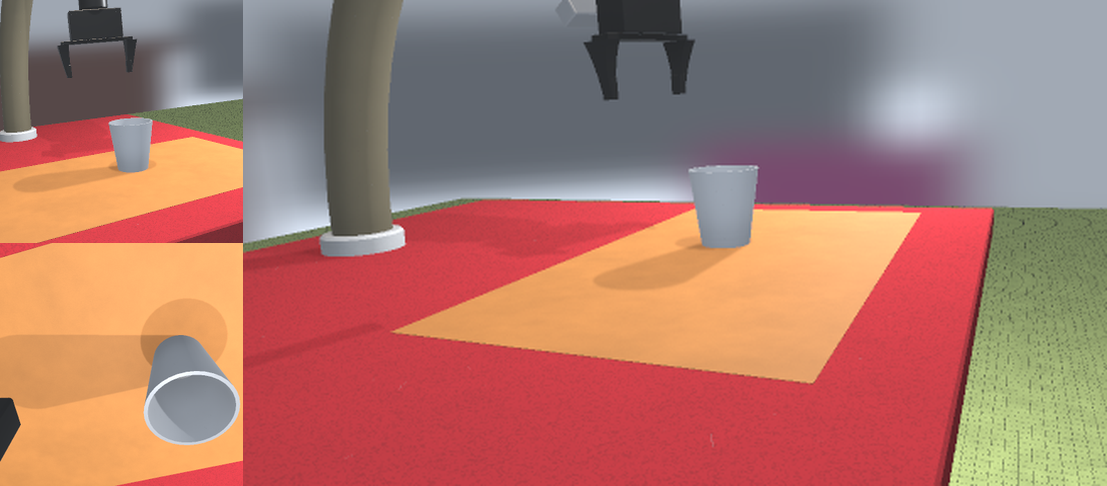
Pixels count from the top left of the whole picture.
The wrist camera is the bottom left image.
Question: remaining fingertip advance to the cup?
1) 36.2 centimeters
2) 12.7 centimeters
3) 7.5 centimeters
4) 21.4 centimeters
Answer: 2) 12.7 centimeters

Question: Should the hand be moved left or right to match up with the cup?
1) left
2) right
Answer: 2) right

